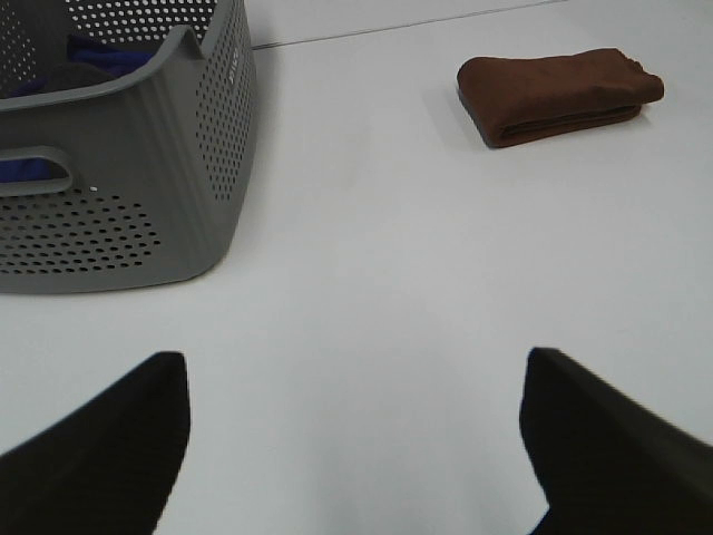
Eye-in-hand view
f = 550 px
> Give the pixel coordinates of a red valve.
Red valve not found
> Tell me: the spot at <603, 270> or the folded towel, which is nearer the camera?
The spot at <603, 270>
